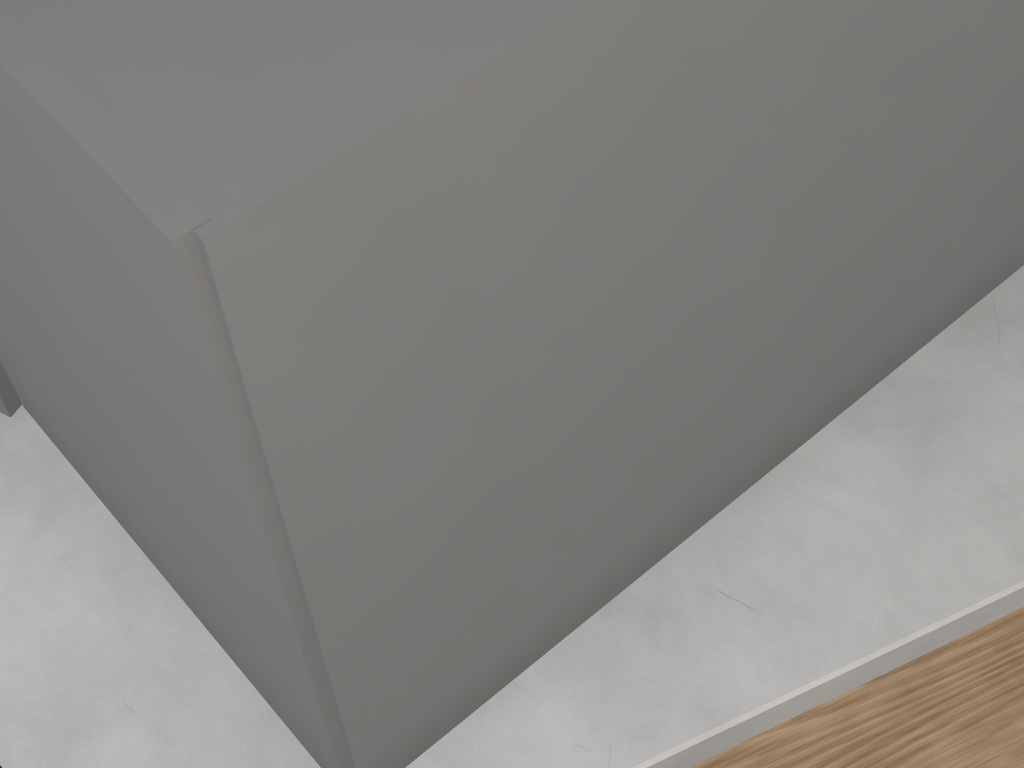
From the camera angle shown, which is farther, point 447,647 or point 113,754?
point 113,754

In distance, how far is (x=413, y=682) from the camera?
0.578 meters

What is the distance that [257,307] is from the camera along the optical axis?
0.363 meters

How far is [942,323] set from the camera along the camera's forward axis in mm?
742

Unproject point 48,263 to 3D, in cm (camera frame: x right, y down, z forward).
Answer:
(-14.1, -3.7, 46.6)

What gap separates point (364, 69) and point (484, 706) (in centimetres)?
35.2

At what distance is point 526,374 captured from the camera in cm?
47.9

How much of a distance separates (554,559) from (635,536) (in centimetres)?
5.7

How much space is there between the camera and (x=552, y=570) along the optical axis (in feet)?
1.972

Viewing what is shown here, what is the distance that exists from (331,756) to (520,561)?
0.349 feet

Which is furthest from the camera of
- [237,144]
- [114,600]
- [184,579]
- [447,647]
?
[114,600]

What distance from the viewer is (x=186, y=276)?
1.129 feet

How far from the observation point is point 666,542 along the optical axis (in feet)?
2.205

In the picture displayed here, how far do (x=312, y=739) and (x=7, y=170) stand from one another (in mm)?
269

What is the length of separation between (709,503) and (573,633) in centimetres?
8.3

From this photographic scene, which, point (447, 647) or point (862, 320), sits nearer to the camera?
point (447, 647)

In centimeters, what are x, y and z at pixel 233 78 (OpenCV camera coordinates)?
(-6.6, -7.2, 36.2)

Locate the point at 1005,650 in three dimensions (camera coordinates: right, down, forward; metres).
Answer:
(0.449, 0.242, 1.400)

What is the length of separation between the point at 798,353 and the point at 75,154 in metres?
0.354

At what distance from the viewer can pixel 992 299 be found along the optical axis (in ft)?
2.494

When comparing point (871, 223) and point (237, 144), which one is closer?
point (237, 144)

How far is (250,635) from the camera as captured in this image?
0.575 metres

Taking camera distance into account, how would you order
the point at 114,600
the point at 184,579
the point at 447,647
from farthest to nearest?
the point at 114,600 > the point at 184,579 > the point at 447,647
